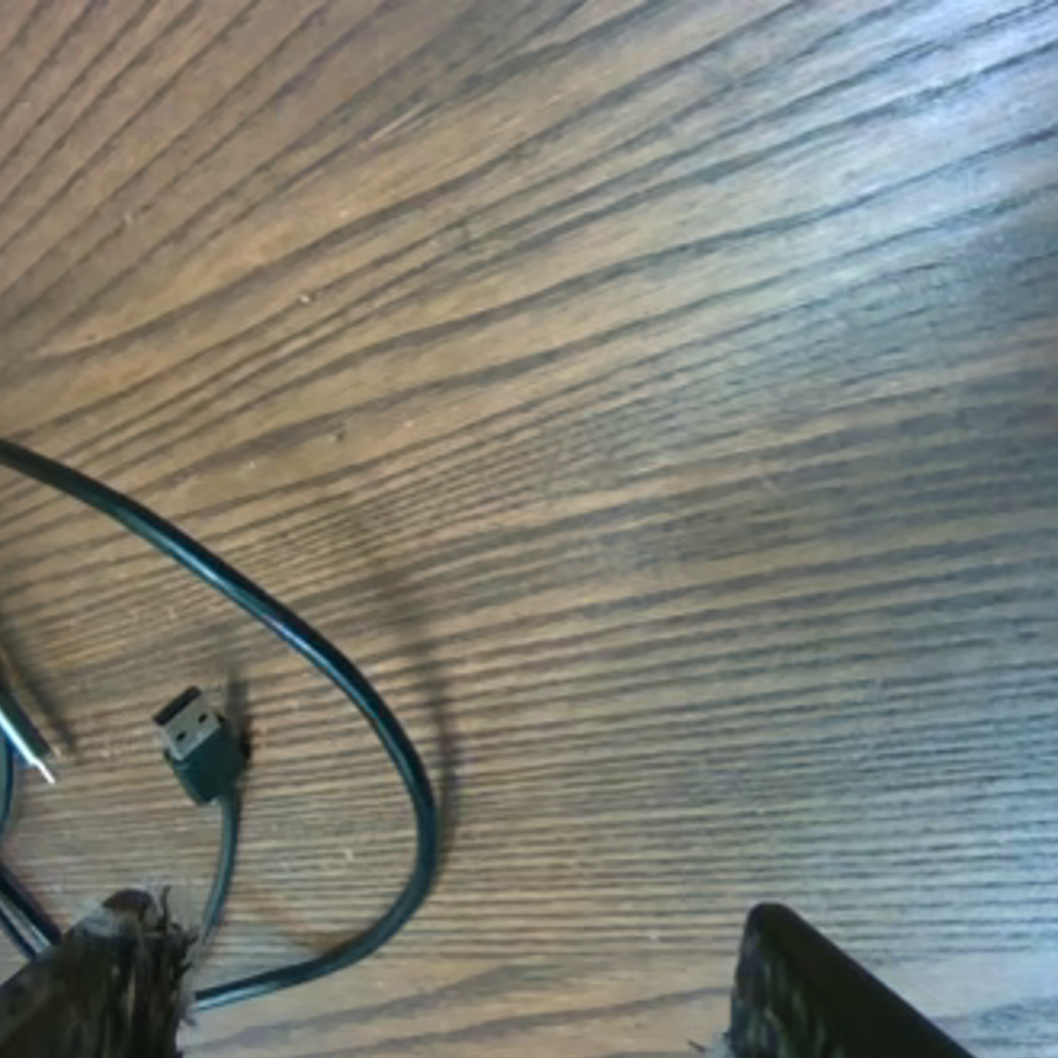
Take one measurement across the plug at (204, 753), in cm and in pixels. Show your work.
Real size: about 2.4 cm
Endpoints: (174, 704), (228, 791)
Apparent size = sqrt((228 - 174)^2 + (791 - 704)^2) = 102 px
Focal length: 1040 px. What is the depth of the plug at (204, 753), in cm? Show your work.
Depth = focal length * real size / apparent size = 1040 * 2.4 / 102 = 24.5 cm
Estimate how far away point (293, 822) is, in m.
0.247
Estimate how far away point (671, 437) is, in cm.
17.1
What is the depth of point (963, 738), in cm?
16.2
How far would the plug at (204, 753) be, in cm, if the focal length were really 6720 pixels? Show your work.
Depth = focal length * real size / apparent size = 6720 * 2.4 / 102 = 158.1 cm
